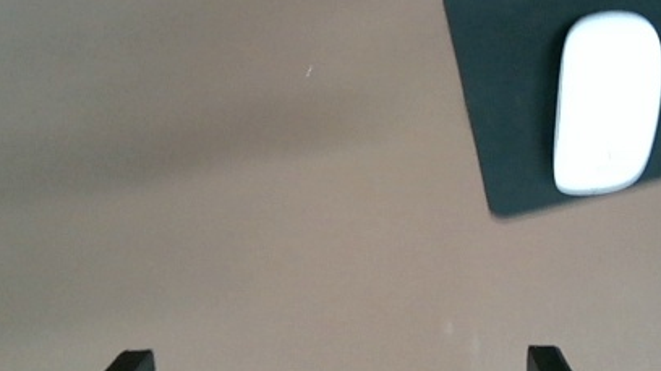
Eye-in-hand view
From the image, the width of the white mouse is estimated at six centimetres.
Relative to the camera, the white mouse sits at a depth of thirty-five centimetres.
